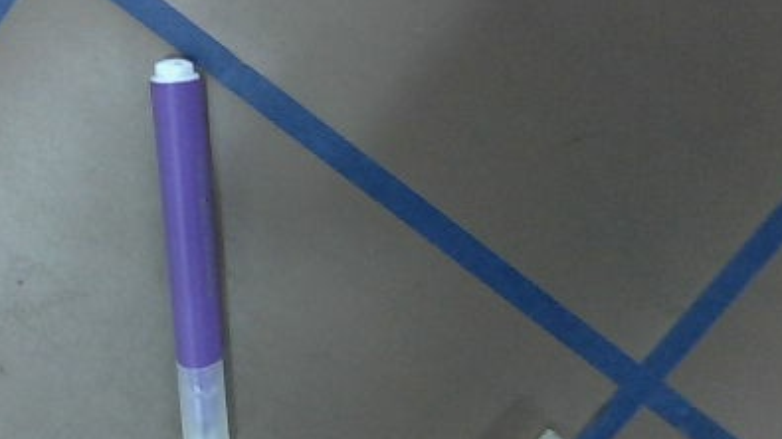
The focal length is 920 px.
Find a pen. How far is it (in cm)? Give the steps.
Position in the image: (187, 262)
Opposite edges: (167, 265), (222, 260)
Size in pixels = sqrt((222 - 167)^2 + (265 - 260)^2) = 55 px
Real size: about 1.8 cm
Depth = focal length * real size / size in pixels = 920 * 1.8 / 55 = 30.1 cm
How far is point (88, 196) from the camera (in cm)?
29.9
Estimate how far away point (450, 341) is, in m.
0.31
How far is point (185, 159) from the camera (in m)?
0.28
